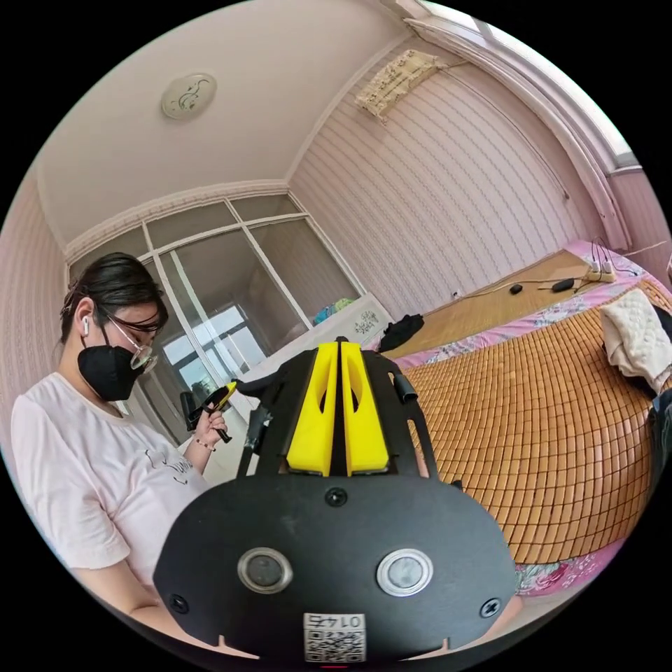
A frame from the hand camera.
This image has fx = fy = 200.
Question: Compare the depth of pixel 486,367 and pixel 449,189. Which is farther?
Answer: pixel 449,189

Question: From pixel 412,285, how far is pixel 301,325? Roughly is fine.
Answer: 1.3 m

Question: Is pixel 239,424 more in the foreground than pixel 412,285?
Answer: yep

